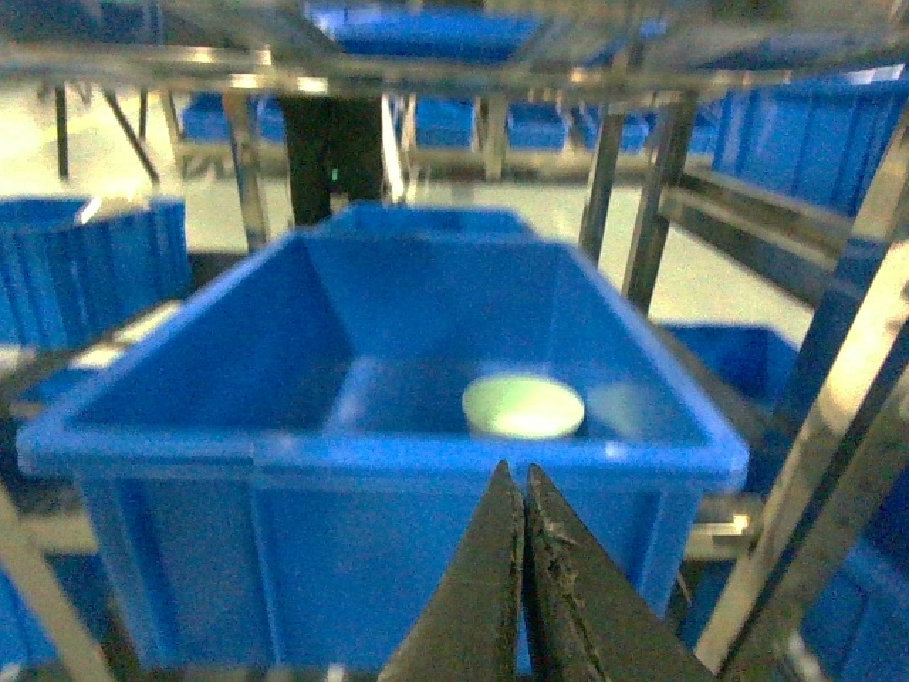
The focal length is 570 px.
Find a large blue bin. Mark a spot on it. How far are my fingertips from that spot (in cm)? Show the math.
Where the fingertips would meet: at (517, 480), depth ≈ 10.1 cm
Large blue bin: at (279, 465), depth ≈ 25.7 cm
Ahead = object depth - fingertip depth = 25.7 - 10.1 = 15.6 cm
Right of the fingertips ≈ -9.5 cm
Down from the fingertips ≈ 2.9 cm
Total distance = √(ahead² + right² + down²) = √(15.6² + (-9.5)² + 2.9²) = 18.5 cm
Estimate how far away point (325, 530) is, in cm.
29.1
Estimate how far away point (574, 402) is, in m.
0.580
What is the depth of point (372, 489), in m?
0.260
